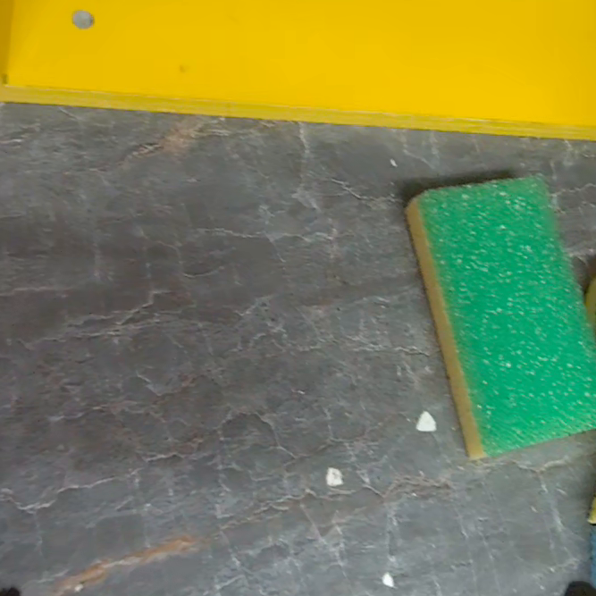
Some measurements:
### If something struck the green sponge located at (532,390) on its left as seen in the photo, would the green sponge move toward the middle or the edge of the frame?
the edge

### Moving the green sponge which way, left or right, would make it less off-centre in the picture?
left

